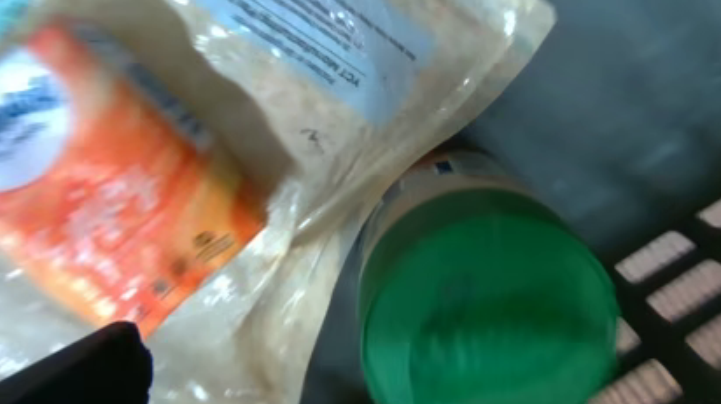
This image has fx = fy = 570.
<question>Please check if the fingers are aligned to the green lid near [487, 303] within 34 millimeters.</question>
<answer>Yep</answer>
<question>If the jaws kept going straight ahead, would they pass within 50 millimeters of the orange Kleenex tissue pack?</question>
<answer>Nope</answer>
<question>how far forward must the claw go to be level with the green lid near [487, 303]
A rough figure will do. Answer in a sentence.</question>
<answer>That'd be 34 millimeters.</answer>
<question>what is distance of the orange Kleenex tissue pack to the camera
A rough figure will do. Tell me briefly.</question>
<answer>About 145 millimeters from the camera.</answer>
